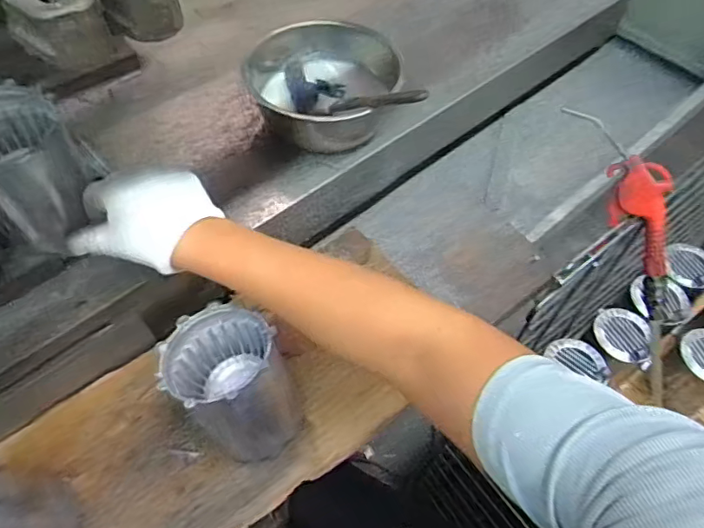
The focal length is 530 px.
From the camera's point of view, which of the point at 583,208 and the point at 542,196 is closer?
the point at 583,208

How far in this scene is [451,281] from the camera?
61.1 centimetres

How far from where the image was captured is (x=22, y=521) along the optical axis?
1.320 feet

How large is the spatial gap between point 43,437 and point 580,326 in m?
0.85

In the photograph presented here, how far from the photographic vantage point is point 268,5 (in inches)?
41.58

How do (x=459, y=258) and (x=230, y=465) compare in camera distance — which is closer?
(x=230, y=465)

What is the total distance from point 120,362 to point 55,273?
0.388ft

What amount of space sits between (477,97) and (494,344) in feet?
1.90

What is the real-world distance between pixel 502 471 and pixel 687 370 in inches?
23.60

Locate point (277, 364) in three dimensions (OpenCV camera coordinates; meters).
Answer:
(-0.064, 0.087, 0.464)

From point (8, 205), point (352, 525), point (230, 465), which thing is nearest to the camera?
point (8, 205)

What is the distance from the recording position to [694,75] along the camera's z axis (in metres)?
0.89

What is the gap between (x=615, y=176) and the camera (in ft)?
1.87

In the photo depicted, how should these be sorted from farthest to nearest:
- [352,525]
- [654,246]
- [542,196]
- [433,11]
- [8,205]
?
1. [433,11]
2. [542,196]
3. [352,525]
4. [654,246]
5. [8,205]

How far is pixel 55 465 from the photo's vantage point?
0.50 meters

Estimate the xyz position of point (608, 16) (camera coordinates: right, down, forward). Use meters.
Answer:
(0.401, -0.387, 0.808)

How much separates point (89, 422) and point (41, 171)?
245 millimetres

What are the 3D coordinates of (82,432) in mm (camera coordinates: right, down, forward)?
(-256, 160, 519)

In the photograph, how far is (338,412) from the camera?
53.2 cm

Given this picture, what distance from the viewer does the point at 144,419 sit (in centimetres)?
52.8

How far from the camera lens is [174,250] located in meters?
0.44

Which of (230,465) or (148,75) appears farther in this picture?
(148,75)

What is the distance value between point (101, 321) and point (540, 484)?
1.313ft
